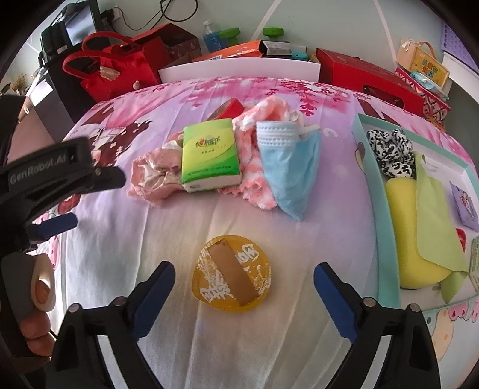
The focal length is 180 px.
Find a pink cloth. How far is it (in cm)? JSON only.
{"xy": [156, 176], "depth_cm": 15.4}
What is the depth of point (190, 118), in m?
0.230
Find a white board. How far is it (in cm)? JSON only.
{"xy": [239, 70], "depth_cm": 33.0}
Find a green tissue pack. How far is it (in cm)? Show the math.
Position in the image: (210, 153)
Edge pixels: (181, 160), (237, 150)
Size in pixels = √((237 − 181)² + (160 − 150)²) = 57 px
Actual size ≈ 4.6 cm
Distance from the camera = focal length × actual size ÷ size in pixels = 180 × 4.6 ÷ 57 = 14.5 cm
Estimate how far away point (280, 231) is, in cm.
13.8
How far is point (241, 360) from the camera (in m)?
0.092
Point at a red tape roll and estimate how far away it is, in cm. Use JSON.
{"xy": [230, 109], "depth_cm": 17.5}
